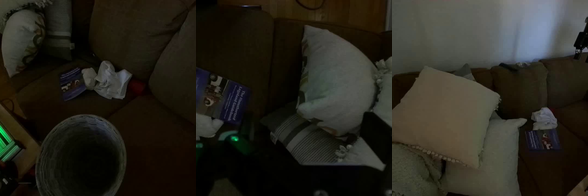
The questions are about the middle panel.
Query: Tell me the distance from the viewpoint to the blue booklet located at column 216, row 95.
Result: 0.747 m
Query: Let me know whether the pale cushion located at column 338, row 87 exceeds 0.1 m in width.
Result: Yes
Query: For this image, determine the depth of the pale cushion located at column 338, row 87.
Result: 0.609 m
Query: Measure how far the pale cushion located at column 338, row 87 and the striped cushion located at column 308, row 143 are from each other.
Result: 0.236 m
